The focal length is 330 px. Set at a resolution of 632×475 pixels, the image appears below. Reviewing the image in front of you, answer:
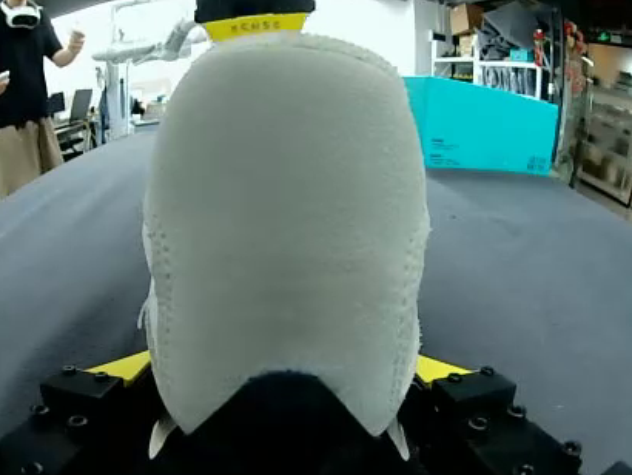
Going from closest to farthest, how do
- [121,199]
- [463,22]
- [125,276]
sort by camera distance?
[125,276], [121,199], [463,22]

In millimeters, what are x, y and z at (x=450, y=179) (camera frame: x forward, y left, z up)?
(406, -183, 77)

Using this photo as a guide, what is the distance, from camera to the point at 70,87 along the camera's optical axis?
361.0 cm

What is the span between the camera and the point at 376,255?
0.207 ft

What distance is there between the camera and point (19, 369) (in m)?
0.101

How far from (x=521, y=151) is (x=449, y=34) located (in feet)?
16.964

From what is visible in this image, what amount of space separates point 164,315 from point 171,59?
6.526ft

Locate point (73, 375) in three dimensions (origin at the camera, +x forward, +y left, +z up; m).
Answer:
(0.063, 0.064, -0.038)

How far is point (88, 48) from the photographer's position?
3.416m

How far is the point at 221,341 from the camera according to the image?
6.1 cm

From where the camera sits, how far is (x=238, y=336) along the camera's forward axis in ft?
0.198

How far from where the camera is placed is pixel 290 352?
0.061 metres

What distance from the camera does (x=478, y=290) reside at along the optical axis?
18.8cm

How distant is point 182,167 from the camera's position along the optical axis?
59 mm

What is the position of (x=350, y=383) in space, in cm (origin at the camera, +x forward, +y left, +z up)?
(6.6, -0.8, -3.2)

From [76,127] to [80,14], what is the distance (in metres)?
3.666

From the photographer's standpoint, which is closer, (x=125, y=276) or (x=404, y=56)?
(x=125, y=276)

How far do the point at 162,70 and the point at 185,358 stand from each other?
507.4 centimetres

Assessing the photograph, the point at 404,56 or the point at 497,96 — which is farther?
the point at 404,56

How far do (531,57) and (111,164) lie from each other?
3.647 m

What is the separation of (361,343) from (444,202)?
0.977 ft

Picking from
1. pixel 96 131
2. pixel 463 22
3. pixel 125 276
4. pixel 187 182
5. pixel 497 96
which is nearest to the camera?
pixel 187 182
